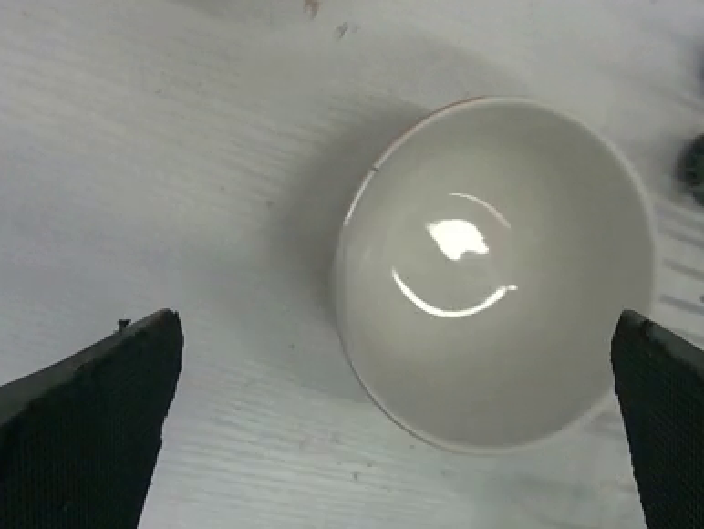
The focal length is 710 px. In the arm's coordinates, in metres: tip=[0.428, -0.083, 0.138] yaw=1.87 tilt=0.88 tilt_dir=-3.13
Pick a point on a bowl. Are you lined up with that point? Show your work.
Bowl: at (495, 254)
Going straight down, the gripper lands at: (290, 309)
Offset right in the picture ~ 0.083 m
Offset up in the picture ~ 0.021 m
Picture right, in the arm's axes = (cos(yaw), sin(yaw)) = (cos(1.87), sin(1.87)) = (-0.295, 0.956)
Picture up, in the arm's axes = (-sin(yaw), cos(yaw)) = (-0.956, -0.295)
Move = offset right * picture right + offset up * picture up = 0.083 * (-0.295, 0.956) + 0.021 * (-0.956, -0.295) = (-0.045, 0.073) m
Target = tip + move = (0.428, -0.083) + (-0.045, 0.073) = (0.383, -0.010) m
Distance to move = sqrt((-0.045)**2 + 0.073**2) = 0.086 m
Lined up (within 0.02 m)? 0.086 >= 0.02, so no
